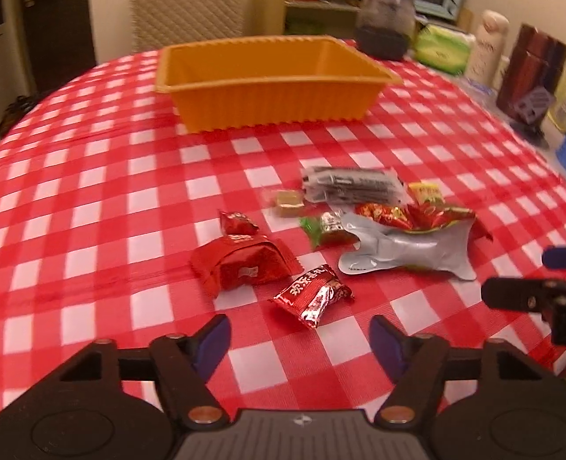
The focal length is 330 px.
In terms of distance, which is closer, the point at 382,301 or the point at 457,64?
the point at 382,301

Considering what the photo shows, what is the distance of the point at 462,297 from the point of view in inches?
8.34

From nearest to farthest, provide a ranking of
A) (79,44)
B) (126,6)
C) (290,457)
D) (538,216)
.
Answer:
(290,457)
(538,216)
(126,6)
(79,44)

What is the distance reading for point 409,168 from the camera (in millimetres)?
322

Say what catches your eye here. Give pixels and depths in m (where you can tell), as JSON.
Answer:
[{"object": "dark clear-wrapped packet", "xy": [352, 185]}, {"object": "little twisted red sweet", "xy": [235, 222], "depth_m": 0.223}, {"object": "small red foil candy", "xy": [311, 297], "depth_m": 0.194}, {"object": "larger red wrapped packet", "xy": [240, 266], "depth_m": 0.197}, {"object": "small tan cube", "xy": [289, 203], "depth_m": 0.257}, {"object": "orange tray", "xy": [275, 80], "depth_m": 0.296}]

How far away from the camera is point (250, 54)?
0.442m

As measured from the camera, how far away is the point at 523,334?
0.187 metres

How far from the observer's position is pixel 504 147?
392mm

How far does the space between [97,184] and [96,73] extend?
1.324 feet

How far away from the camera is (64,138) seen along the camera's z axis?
1.104ft

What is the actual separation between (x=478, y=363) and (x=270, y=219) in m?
0.197

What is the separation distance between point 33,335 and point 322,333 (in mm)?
199

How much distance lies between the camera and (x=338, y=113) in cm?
36.7

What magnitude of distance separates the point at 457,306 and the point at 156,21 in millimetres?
1261

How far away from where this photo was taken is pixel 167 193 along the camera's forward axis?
0.273 metres

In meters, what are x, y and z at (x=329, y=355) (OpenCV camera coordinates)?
(0.027, 0.073, 0.181)

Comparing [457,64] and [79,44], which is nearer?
[457,64]

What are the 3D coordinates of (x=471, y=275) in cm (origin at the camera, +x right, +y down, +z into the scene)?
(14.6, 3.5, 22.4)
